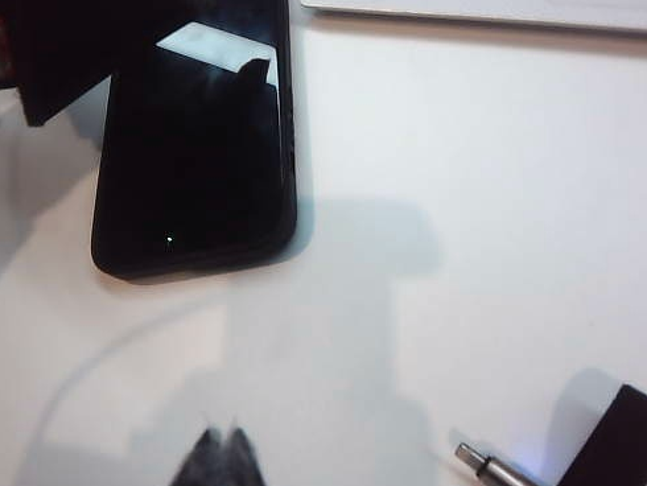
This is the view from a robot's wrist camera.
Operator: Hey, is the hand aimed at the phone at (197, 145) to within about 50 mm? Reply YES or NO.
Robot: YES
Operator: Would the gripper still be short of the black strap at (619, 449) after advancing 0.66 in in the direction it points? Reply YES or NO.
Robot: YES
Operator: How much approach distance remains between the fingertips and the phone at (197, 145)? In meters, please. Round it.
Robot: About 0.14 m, forward only.
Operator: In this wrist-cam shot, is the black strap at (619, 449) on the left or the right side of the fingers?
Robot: Pretty sure it's right.
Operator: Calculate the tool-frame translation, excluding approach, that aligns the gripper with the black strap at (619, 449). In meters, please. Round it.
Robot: Shift 0.09 m right and 0.04 m down.
